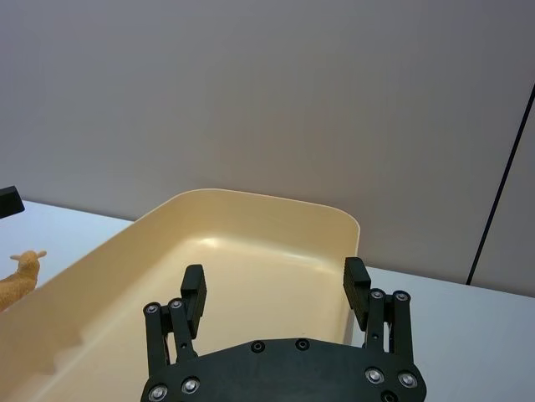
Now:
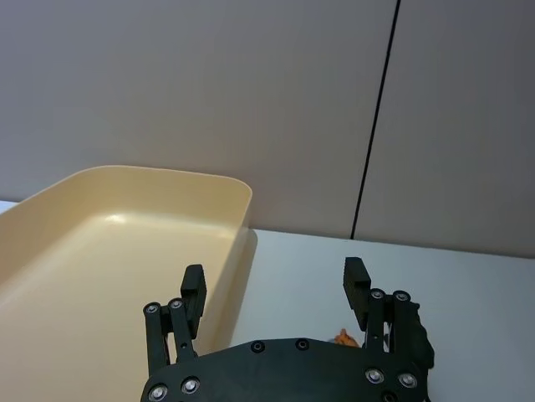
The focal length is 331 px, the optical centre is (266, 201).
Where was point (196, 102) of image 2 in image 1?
[303, 127]
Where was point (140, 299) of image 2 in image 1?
[238, 336]
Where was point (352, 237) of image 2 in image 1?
[468, 282]
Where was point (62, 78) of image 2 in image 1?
[170, 102]
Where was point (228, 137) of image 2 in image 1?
[334, 165]
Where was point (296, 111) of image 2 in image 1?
[416, 139]
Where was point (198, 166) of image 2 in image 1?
[297, 193]
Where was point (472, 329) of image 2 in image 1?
out of view
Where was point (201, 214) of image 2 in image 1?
[297, 245]
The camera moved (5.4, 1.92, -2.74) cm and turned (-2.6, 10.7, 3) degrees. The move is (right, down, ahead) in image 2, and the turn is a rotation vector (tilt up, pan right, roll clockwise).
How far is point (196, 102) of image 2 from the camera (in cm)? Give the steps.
Same point in image 1: (303, 127)
Lens distortion: small
Corrected for the turn = (303, 127) rotated by (2.6, -10.7, -3) degrees = (237, 111)
Disparity in x = 237 - 196 = 41 px
Pixels from centre = 237 - 266 = -29 px
Depth = (focal length * move right - pixels from centre * move ahead) / disparity = (331 * 5.4 - (-29) * (-2.74)) / 41 = (1787.4 - 79.46) / 41 = 1707.94 / 41 = 41.7 cm
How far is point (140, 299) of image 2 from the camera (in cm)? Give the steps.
Same point in image 1: (238, 336)
Lens distortion: small
Corrected for the turn = (238, 336) rotated by (2.6, -10.7, -3) degrees = (182, 326)
Disparity in x = 182 - 140 = 42 px
Pixels from centre = 182 - 266 = -84 px
Depth = (focal length * move right - pixels from centre * move ahead) / disparity = (331 * 5.4 - (-84) * (-2.74)) / 42 = (1787.4 - 230.16) / 42 = 1557.24 / 42 = 37.1 cm
